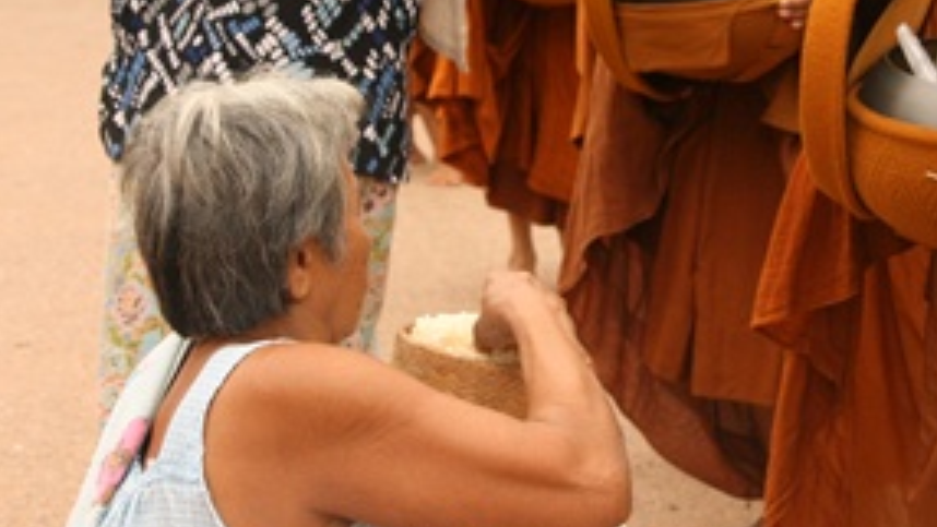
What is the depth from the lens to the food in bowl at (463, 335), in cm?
317.5
